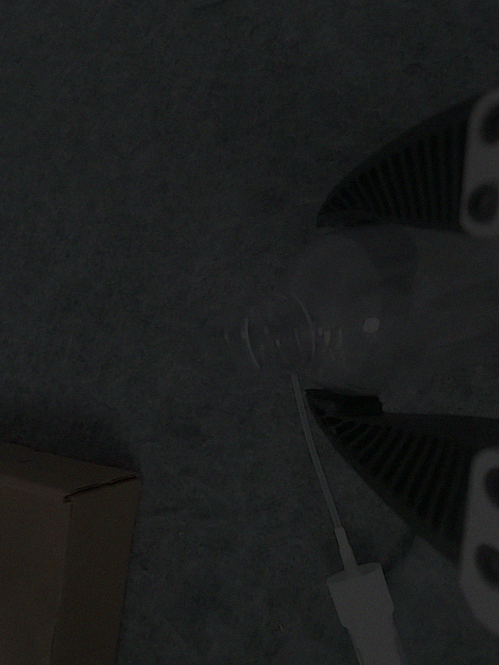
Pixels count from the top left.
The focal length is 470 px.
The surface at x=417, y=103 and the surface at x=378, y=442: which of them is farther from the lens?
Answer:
The surface at x=417, y=103
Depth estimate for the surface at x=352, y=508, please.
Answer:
7.9 inches
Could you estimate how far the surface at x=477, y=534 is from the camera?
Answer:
2.8 inches
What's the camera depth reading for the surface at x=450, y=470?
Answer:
3.3 inches
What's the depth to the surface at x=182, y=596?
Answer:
8.7 inches
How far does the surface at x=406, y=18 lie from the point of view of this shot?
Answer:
9.0 inches
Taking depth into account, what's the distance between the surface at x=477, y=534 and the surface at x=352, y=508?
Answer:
5.5 inches
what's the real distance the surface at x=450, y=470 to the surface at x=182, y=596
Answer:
7.2 inches
